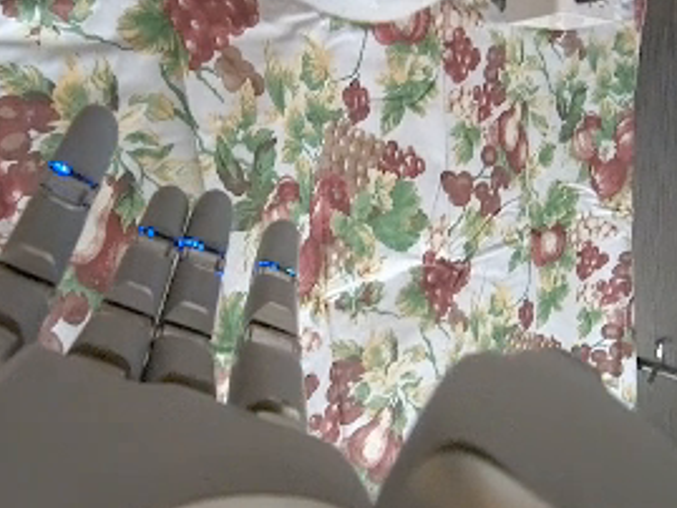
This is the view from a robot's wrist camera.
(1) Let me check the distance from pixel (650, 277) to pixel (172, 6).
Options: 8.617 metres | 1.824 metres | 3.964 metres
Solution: 1.824 metres
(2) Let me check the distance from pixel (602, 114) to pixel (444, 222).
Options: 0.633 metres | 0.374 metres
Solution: 0.374 metres
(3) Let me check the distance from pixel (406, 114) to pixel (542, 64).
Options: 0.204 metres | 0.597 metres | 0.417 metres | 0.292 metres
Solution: 0.292 metres
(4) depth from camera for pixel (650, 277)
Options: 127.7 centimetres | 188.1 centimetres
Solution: 188.1 centimetres
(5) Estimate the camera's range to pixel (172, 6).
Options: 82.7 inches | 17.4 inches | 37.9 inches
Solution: 17.4 inches
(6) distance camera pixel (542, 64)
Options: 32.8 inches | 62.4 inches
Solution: 32.8 inches
